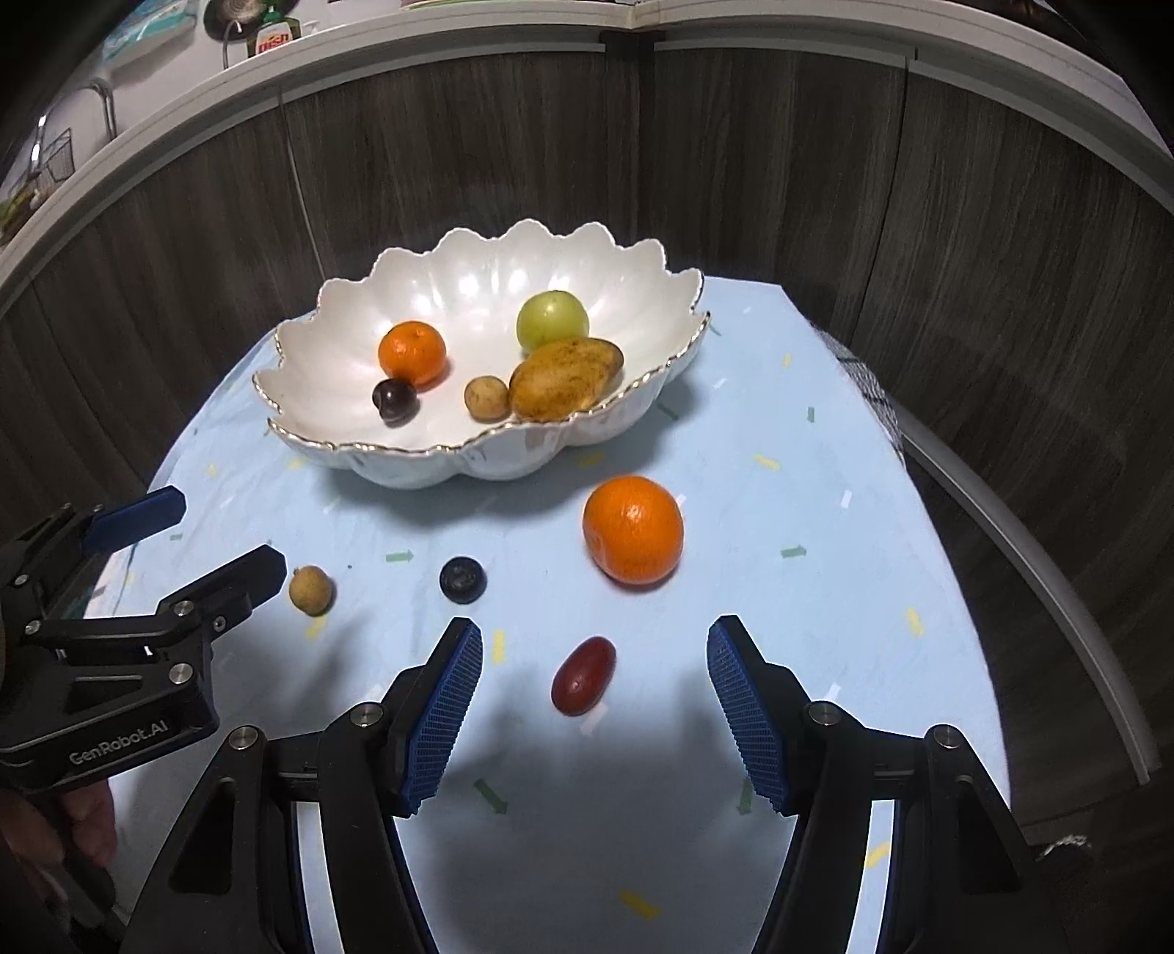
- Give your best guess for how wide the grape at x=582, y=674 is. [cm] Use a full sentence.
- The grape at x=582, y=674 has a width of 1.9 centimeters.
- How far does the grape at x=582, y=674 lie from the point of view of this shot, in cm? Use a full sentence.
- The distance between the lens and the grape at x=582, y=674 is 15.8 centimeters.
